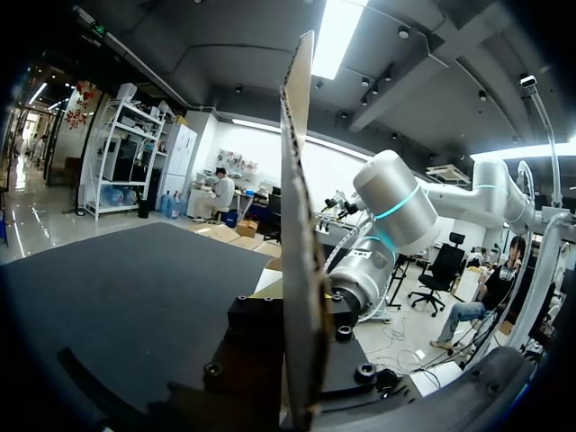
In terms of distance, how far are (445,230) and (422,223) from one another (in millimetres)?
6812

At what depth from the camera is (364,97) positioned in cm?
307.3

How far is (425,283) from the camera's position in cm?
204.3

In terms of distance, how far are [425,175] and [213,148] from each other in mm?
6123

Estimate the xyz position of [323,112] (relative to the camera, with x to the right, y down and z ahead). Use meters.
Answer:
(0.857, -2.514, 4.316)

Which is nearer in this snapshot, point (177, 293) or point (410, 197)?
point (410, 197)

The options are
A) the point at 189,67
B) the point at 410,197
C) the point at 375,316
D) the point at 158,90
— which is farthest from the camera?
the point at 158,90

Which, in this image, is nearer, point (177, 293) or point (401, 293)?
point (177, 293)

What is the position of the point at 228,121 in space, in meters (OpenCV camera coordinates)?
(-1.772, -2.567, 4.851)

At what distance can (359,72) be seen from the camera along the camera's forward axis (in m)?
2.42

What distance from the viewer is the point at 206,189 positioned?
3798 mm

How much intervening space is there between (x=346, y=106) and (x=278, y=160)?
7.419ft

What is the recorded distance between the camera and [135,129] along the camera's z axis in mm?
2046

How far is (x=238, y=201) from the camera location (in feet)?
14.46

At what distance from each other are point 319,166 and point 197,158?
320.6 cm

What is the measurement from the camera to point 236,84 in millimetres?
3836

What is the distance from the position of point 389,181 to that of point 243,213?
432.1 centimetres

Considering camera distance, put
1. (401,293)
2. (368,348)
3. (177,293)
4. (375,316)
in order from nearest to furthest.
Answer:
1. (177,293)
2. (368,348)
3. (375,316)
4. (401,293)

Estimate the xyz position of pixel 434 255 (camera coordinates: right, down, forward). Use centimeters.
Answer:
(452.5, 138.4, 458.0)

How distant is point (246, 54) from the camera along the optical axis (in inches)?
101.65

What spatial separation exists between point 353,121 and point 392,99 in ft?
5.21

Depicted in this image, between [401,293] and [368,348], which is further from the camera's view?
[401,293]

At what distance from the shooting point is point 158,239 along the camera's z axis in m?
0.50
